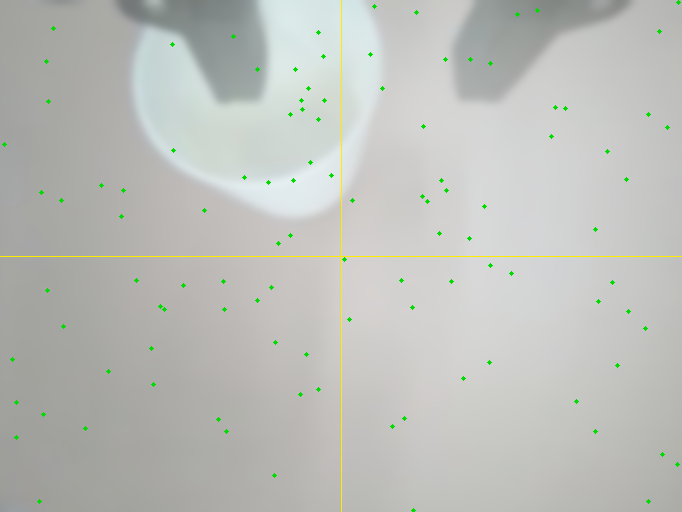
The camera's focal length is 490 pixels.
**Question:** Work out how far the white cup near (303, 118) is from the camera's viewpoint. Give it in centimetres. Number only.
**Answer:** 22.2

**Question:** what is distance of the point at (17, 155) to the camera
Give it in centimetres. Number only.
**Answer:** 23.8

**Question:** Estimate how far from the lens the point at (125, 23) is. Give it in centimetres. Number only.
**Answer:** 24.4

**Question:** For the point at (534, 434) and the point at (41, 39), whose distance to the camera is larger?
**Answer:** point at (41, 39)

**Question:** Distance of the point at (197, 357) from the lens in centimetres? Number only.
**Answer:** 21.7

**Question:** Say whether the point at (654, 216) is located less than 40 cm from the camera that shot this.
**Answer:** yes

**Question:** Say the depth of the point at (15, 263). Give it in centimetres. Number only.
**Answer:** 23.0

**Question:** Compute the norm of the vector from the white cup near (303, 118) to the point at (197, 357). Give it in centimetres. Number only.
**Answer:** 11.9

